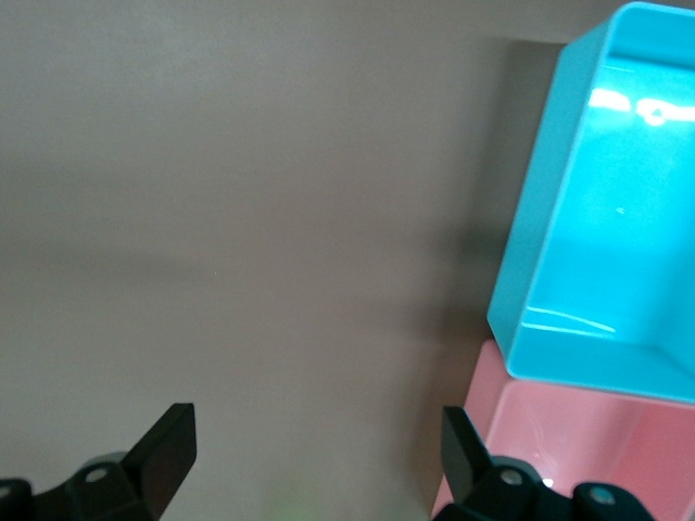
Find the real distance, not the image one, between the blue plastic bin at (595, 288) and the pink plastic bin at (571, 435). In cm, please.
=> 20.4 cm
